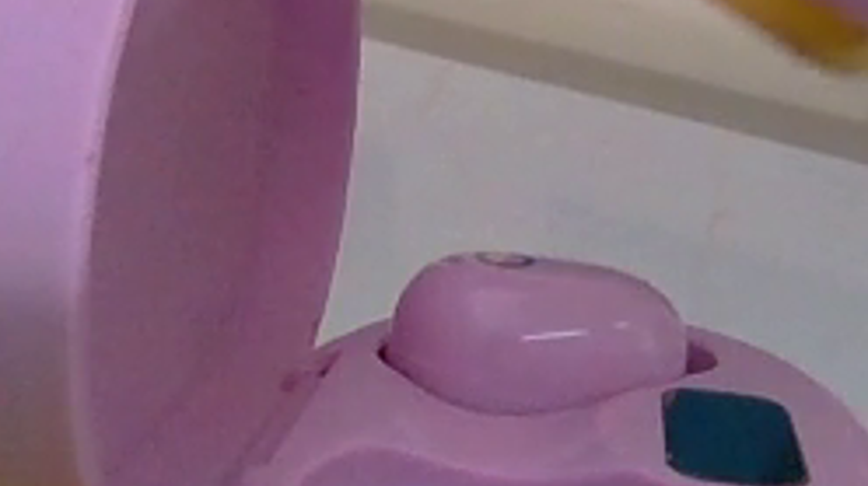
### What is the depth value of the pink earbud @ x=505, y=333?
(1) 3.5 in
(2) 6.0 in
1

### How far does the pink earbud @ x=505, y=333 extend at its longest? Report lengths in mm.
20 mm

